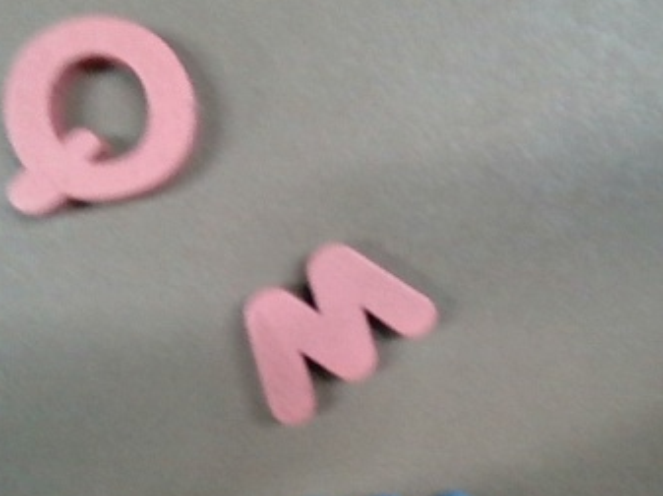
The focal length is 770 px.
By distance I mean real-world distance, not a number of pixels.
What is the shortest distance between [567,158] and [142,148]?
0.081 meters

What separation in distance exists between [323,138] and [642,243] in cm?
6.7

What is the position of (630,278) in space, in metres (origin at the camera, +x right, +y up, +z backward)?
(0.060, -0.006, -0.150)

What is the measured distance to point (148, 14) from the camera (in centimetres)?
14.5

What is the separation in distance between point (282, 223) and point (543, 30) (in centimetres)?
6.4

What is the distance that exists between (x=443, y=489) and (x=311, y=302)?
0.149 ft

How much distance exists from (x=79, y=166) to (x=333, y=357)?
5.6 centimetres

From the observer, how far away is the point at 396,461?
5.82 inches

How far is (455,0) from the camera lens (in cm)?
14.8

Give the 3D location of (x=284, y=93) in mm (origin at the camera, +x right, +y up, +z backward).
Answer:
(-9, 29, -146)

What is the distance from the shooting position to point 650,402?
0.150 m

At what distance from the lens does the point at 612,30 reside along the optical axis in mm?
149

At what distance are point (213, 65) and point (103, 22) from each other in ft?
0.067

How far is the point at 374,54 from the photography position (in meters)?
0.147

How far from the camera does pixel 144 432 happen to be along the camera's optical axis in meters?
0.146

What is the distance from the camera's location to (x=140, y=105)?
0.476 ft

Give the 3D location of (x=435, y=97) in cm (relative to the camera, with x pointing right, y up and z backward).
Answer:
(2.0, 2.9, -14.8)

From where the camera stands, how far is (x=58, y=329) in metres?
0.145
